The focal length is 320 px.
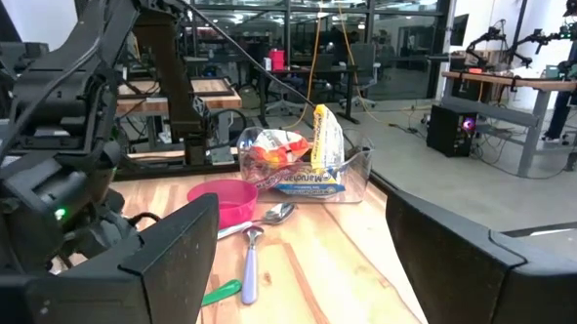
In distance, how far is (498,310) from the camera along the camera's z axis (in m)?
0.062

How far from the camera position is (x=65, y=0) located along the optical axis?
2.739m

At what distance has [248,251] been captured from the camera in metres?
0.445

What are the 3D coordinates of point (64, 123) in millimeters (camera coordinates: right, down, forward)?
(-199, -34, 275)

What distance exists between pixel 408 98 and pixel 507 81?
2641mm

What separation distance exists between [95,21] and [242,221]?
1.092 feet

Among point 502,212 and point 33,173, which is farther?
point 502,212

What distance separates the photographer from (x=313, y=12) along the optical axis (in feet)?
14.355

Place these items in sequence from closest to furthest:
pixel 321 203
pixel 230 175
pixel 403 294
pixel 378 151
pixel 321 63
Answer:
pixel 403 294 → pixel 321 203 → pixel 230 175 → pixel 378 151 → pixel 321 63

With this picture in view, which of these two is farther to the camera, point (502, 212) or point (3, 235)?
point (502, 212)

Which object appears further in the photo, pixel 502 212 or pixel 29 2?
pixel 29 2

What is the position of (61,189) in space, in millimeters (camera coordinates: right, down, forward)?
(-188, 23, 257)

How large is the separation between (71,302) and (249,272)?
38.5 centimetres

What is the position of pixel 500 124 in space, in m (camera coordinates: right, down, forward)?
(2.150, -0.383, 3.259)

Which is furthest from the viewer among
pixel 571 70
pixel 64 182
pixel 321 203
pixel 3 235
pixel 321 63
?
pixel 321 63

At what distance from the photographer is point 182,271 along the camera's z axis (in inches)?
2.97

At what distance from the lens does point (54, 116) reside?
27.7 centimetres

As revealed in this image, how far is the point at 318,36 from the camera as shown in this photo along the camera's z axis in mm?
4484

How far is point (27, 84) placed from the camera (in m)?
0.276

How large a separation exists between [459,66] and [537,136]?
1.013 m

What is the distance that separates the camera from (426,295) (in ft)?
0.283

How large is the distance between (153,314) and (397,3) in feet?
17.740

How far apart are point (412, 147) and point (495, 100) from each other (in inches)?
36.40
